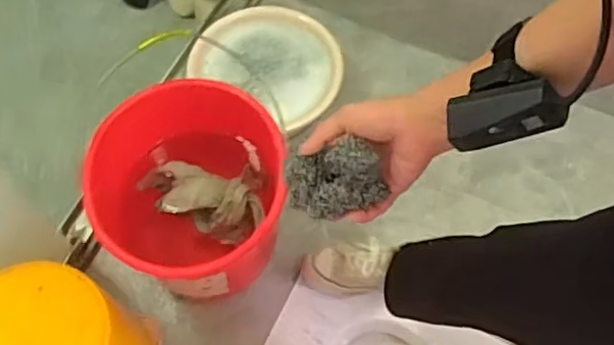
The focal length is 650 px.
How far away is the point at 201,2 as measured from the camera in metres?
1.602

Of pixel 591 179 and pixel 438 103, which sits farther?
pixel 591 179

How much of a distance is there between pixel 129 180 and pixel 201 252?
214 mm

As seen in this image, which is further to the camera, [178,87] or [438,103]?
[178,87]

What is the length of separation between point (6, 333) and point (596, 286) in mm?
722

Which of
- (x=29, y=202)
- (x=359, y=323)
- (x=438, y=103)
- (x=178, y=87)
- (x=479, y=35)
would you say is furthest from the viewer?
(x=29, y=202)

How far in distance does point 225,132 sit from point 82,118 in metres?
0.525

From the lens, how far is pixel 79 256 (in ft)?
4.066

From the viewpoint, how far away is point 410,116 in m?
0.497

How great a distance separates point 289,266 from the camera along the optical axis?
1.245 m

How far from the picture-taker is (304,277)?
119.8cm

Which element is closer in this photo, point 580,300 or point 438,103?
point 438,103

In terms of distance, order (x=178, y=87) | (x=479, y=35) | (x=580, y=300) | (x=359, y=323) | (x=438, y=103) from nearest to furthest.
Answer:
(x=438, y=103)
(x=580, y=300)
(x=178, y=87)
(x=359, y=323)
(x=479, y=35)

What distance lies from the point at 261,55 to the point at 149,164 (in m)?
0.370

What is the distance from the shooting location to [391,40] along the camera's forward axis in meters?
1.528

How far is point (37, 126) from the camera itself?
150.1 centimetres

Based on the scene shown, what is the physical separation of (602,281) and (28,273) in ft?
2.387

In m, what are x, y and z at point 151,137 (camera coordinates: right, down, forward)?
(-0.272, -0.061, 1.129)

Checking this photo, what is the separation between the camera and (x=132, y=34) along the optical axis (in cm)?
174.8

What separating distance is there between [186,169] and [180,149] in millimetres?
38

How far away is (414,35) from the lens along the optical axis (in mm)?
1468

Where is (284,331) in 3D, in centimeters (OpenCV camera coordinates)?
(-4.2, 29.2, 118.8)

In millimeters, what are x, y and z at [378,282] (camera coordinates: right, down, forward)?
(126, 192, 1130)
